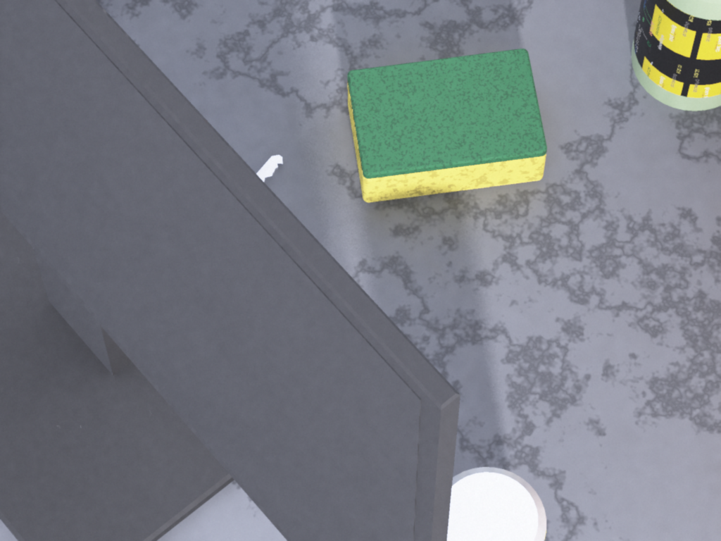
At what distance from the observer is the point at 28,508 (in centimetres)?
122.1

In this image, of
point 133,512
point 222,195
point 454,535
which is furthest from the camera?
point 133,512

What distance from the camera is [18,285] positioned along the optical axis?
1.272 meters

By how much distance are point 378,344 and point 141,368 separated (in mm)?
371

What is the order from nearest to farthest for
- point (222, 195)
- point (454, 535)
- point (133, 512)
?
point (222, 195), point (454, 535), point (133, 512)

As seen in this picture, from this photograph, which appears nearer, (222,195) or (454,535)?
(222,195)

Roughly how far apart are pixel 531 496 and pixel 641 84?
32.4 cm

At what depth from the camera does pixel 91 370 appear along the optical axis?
1.252 m

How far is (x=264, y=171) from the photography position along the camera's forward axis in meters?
1.308

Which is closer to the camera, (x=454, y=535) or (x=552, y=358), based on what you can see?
(x=454, y=535)

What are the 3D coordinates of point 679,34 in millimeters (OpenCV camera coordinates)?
(166, -123, 1258)

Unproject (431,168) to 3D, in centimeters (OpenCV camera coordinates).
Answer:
(3.8, -5.4, 127.4)

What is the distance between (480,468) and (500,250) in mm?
216

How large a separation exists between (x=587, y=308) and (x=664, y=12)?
16.0cm

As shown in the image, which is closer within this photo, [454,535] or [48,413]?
[454,535]

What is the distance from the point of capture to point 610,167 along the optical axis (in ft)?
4.301

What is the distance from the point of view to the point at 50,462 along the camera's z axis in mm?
1231

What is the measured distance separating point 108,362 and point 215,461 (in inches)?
2.94

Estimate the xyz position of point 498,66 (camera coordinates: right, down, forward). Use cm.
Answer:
(7.4, -10.9, 129.7)

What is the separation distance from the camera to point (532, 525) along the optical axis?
1086 millimetres

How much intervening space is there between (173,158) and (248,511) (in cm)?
44.0

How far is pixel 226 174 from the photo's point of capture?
78.1 cm

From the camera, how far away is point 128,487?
122.6 centimetres
